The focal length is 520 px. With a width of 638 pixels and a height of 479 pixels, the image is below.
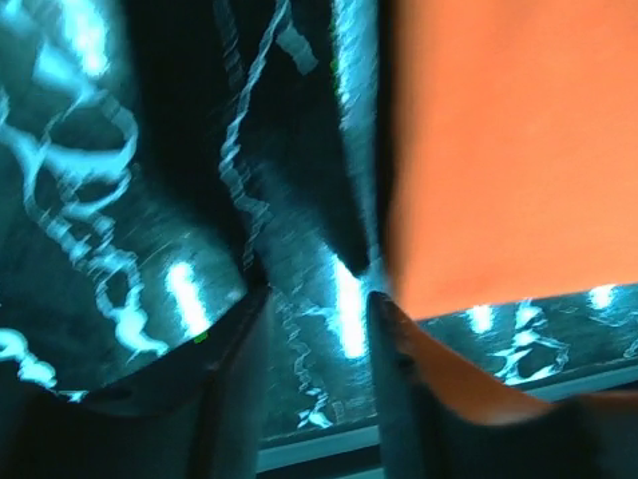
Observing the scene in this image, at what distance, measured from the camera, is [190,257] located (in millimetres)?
138

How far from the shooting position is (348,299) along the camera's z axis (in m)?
0.160

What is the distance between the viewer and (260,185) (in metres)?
0.128

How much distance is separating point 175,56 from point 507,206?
0.271 feet

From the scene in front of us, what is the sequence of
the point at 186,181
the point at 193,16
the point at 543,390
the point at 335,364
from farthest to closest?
the point at 543,390, the point at 335,364, the point at 186,181, the point at 193,16

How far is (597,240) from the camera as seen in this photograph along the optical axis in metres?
0.139

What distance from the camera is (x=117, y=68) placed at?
0.104 m

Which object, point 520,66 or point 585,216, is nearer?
point 520,66

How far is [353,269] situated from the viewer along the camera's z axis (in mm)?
152

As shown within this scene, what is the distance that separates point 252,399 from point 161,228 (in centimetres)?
4.7

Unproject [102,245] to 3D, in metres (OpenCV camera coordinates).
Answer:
(-0.054, 0.002, 0.130)

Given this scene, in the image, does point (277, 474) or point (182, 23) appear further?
point (277, 474)

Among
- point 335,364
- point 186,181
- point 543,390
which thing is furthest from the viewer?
point 543,390

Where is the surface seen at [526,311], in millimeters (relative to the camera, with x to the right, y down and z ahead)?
(72, 25, 180)

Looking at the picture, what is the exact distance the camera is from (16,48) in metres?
0.098

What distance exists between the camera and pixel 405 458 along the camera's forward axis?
0.286 feet

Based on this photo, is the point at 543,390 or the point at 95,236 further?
the point at 543,390

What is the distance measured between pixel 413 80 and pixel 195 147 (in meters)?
0.050

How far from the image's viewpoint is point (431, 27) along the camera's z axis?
9.9cm

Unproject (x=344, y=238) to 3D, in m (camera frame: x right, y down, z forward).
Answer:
(0.007, 0.000, 0.144)

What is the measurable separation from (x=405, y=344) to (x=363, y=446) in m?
0.141

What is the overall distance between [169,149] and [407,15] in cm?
5.8

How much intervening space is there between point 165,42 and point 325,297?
85 mm
